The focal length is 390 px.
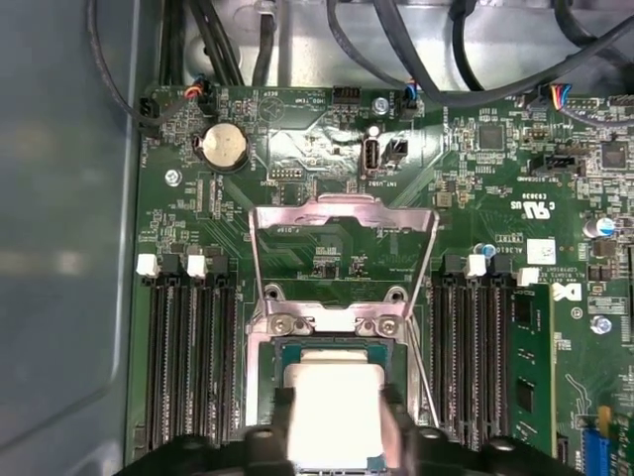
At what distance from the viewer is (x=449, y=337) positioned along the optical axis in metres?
0.17

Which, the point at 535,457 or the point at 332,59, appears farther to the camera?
the point at 332,59

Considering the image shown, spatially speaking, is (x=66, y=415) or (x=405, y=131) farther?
(x=405, y=131)

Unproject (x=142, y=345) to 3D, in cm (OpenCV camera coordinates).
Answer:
(-7.6, 4.5, 17.1)

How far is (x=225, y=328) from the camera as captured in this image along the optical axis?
17.2 centimetres

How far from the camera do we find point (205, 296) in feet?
0.56

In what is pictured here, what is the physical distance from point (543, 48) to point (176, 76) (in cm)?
18.7

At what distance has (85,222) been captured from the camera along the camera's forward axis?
0.14 meters

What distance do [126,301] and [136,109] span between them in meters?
0.09

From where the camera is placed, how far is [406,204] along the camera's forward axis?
18.0cm

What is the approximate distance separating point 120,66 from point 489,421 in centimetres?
22.0

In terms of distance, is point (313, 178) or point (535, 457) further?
point (313, 178)

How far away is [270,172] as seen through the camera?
180 millimetres

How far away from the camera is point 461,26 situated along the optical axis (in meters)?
0.19

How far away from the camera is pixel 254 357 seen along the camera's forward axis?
17.1 centimetres

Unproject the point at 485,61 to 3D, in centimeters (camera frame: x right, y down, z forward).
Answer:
(8.7, -9.2, 19.9)

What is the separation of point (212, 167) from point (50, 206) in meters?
0.07
